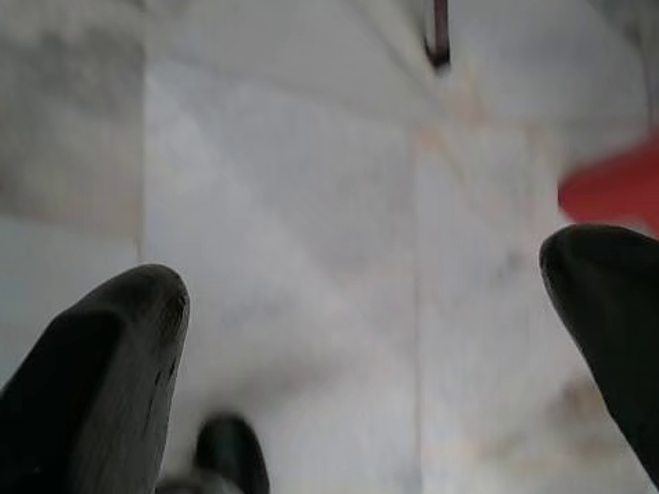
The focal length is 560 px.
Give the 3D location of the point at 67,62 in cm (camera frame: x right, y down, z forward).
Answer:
(-31.3, -22.0, 66.4)

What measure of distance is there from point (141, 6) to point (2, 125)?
0.714 ft

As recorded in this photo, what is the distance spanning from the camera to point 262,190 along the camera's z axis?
2.168 ft

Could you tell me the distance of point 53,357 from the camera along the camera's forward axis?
0.065 meters

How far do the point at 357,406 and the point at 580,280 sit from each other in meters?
0.583

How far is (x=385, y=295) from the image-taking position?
66.0cm

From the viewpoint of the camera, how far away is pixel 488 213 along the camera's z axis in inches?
27.07

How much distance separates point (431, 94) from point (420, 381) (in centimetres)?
35.1

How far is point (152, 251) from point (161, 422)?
1.905ft

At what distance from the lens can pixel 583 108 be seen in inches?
29.81

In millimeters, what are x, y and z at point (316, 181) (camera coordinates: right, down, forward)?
(-16, -77, 667)

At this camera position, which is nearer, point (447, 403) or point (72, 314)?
point (72, 314)

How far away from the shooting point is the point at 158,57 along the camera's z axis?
0.672 m

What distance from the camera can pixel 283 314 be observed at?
646 millimetres

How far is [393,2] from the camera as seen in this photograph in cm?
70.4

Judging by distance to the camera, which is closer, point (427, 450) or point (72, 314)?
point (72, 314)

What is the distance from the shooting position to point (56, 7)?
0.671 metres

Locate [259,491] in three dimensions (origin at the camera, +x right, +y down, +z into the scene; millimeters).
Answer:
(-74, 257, 580)

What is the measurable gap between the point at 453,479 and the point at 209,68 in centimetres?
57.0

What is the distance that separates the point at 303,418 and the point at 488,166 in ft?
1.239
